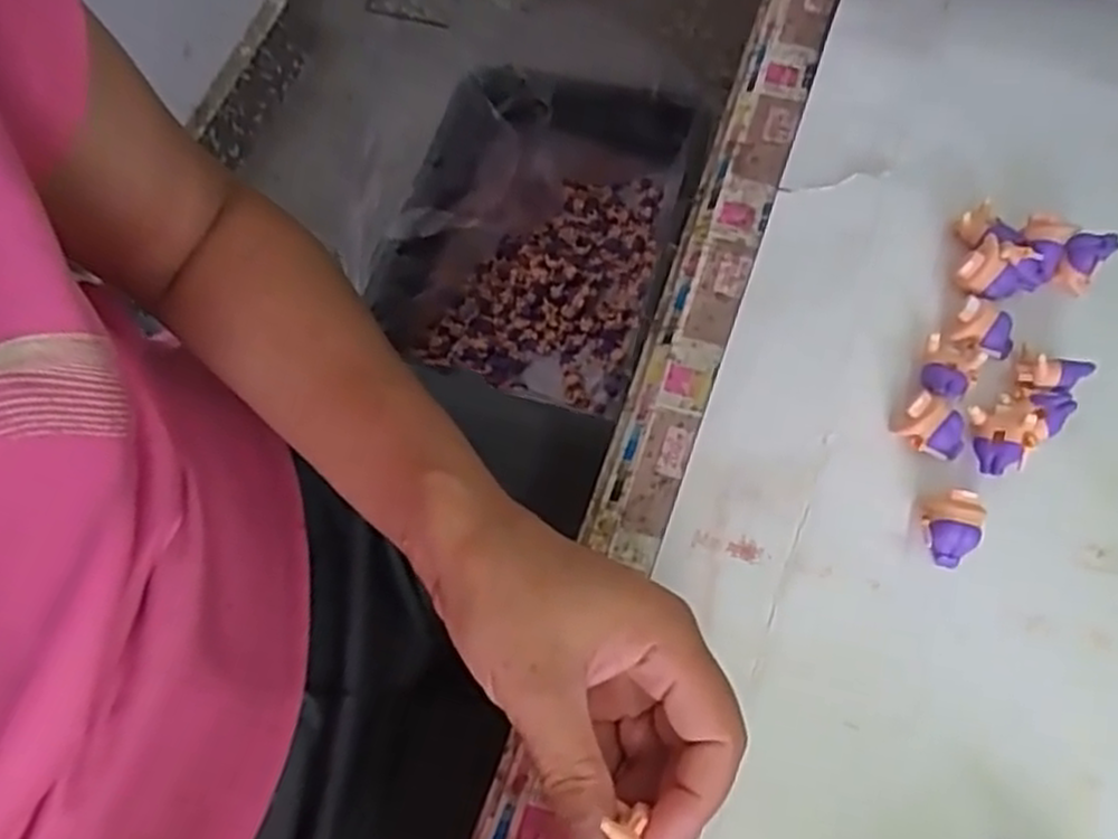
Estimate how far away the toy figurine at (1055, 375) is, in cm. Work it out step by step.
Edge pixels: (1016, 365), (1094, 372)
Actual size ~ 3.5 cm
Size in pixels = sqrt((1094 - 1016)**2 + (372 - 365)**2) = 78 px
Focal length ~ 850 px
Depth = focal length * actual size / size in pixels = 850 * 3.5 / 78 = 38.1 cm
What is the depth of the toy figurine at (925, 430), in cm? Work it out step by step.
Edge pixels: (904, 411), (964, 443)
Actual size ~ 2.9 cm
Size in pixels = sqrt((964 - 904)**2 + (443 - 411)**2) = 68 px
Depth = focal length * actual size / size in pixels = 850 * 2.9 / 68 = 36.2 cm
